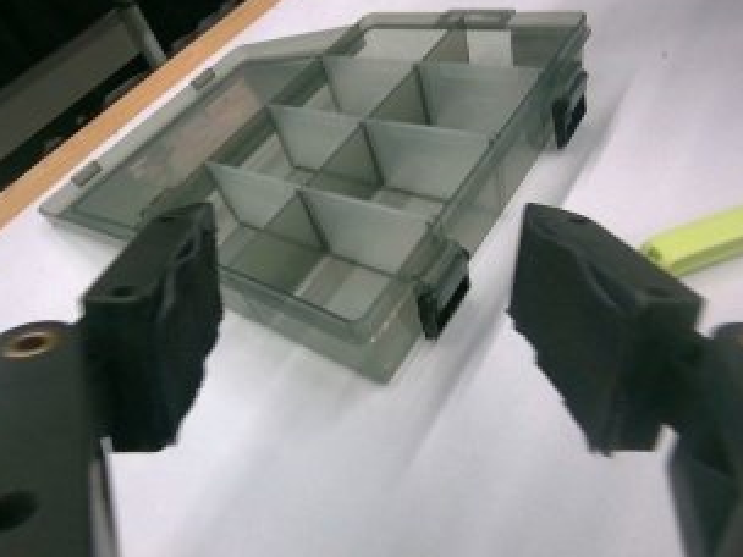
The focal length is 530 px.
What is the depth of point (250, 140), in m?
0.28
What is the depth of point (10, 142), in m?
1.57
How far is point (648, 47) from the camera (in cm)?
28.5
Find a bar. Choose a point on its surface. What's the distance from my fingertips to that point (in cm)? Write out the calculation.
Where the fingertips would meet: at (380, 294), depth ~ 11.2 cm
Bar: at (732, 233), depth ~ 18.1 cm
Ahead = object depth - fingertip depth = 18.1 - 11.2 = 6.9 cm
Right of the fingertips ~ 12.8 cm
Down from the fingertips ~ -1.7 cm
Straight-line distance = sqrt(ahead**2 + right**2 + down**2) = sqrt(6.9**2 + 12.8**2 + (-1.7)**2) = 14.6 cm
